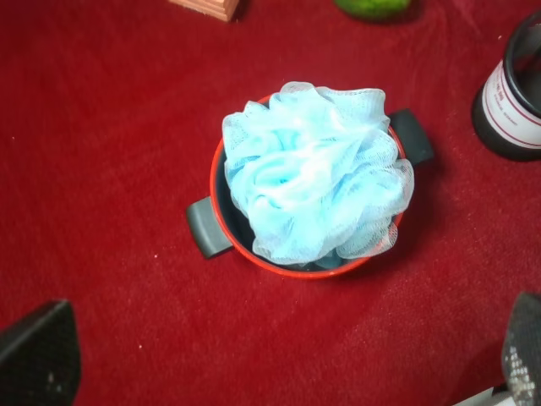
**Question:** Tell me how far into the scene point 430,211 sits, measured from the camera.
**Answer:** 17 inches.

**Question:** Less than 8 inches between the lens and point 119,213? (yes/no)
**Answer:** No.

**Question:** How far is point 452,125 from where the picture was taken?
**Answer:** 17 inches.

